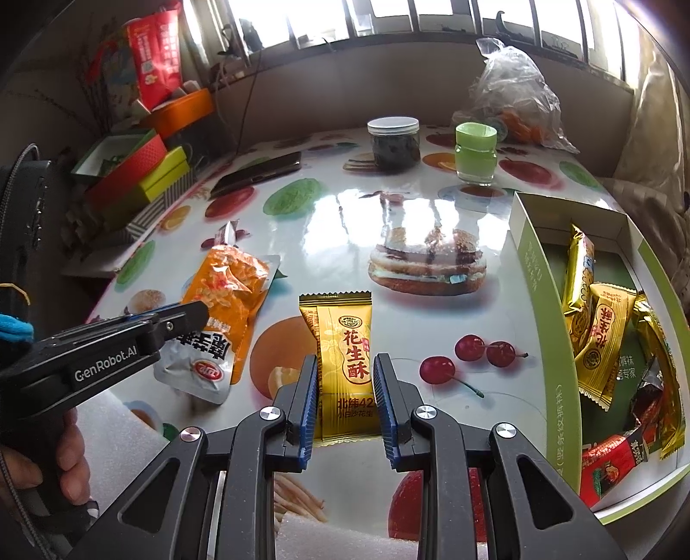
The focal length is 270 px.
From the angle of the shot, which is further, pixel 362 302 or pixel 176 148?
pixel 176 148

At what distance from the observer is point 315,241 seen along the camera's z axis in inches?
9.62

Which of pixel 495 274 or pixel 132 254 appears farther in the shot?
pixel 132 254

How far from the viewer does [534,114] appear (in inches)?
10.74

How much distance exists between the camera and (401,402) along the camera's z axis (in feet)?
0.268

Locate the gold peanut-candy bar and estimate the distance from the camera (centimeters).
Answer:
[349, 358], 11.3 centimeters

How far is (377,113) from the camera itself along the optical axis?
495 millimetres

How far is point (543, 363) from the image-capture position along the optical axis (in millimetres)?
125

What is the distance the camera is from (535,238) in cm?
14.5

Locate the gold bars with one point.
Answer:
(600,332)

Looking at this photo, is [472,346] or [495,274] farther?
[495,274]

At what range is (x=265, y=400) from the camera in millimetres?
152

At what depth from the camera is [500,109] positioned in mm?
318

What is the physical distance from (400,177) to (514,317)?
223mm

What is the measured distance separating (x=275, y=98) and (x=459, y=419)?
0.699m

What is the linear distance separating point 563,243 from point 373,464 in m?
0.237

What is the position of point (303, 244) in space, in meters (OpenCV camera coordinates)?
(-0.038, -0.046, 0.246)

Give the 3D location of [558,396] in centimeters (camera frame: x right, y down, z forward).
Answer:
(11.3, 5.4, 9.8)

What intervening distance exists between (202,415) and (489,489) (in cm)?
17.3
